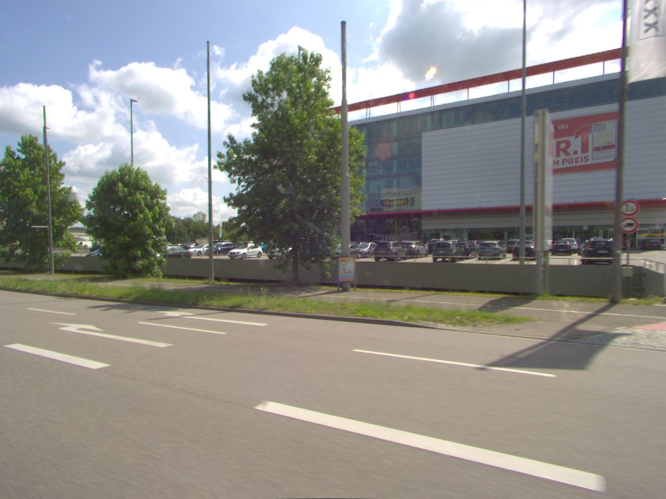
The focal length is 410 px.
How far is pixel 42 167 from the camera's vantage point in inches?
1252

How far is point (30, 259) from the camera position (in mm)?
31576

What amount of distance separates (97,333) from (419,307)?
762cm

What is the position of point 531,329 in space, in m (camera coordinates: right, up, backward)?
(4.21, -1.64, -8.72)

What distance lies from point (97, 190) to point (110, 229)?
2339 mm

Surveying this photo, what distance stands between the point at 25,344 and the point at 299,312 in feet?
19.9

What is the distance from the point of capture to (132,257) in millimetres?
24250

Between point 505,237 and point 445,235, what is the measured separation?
9.90 meters

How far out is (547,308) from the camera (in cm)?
1132

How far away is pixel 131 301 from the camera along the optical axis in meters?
14.8

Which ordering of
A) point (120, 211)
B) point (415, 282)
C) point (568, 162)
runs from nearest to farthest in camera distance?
point (415, 282) → point (120, 211) → point (568, 162)

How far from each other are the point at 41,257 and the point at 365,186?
27814 millimetres

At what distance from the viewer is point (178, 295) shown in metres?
14.1

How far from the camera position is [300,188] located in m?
16.3

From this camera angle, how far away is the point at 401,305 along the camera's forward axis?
1084 centimetres

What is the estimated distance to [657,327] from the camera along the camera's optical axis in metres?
8.78

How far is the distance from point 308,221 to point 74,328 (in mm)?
9882

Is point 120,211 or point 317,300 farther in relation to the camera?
point 120,211

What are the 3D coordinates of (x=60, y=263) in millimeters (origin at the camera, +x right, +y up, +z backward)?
(-22254, -1129, -32880)

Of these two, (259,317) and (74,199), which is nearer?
(259,317)

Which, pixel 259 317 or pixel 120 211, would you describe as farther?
pixel 120 211

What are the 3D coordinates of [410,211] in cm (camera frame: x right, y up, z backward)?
(1333, 619, -7078)

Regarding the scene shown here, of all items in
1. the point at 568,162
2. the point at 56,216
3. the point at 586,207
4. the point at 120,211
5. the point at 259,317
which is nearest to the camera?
the point at 259,317
